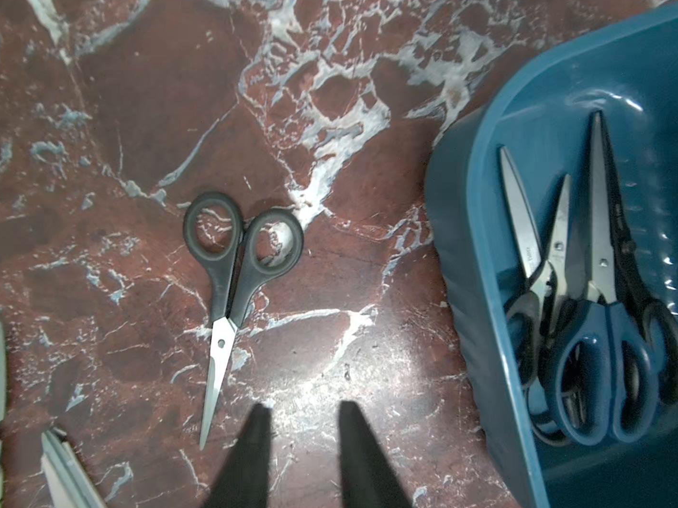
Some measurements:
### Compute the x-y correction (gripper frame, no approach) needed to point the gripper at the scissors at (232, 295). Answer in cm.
Left: 4.0 centimeters, down: 2.3 centimeters.

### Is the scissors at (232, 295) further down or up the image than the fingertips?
Up.

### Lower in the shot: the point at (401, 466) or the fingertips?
The point at (401, 466).

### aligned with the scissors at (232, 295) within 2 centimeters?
No.

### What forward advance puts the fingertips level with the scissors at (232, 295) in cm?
Approx. 8.3 centimeters.

